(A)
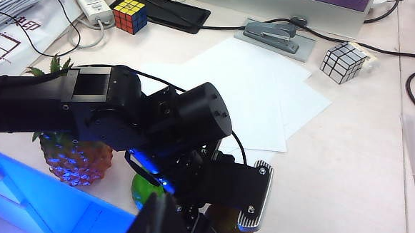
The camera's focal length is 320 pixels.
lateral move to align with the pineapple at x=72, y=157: 16.6 cm to the left
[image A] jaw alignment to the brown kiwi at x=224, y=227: 4.7 cm to the right and 30.4 cm down
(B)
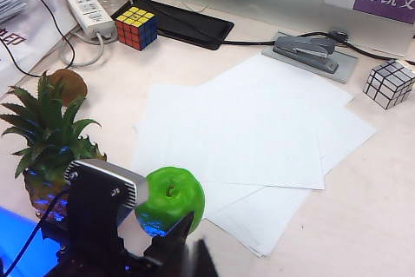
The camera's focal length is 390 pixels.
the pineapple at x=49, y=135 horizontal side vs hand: left
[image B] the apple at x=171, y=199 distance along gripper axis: 24.3 cm
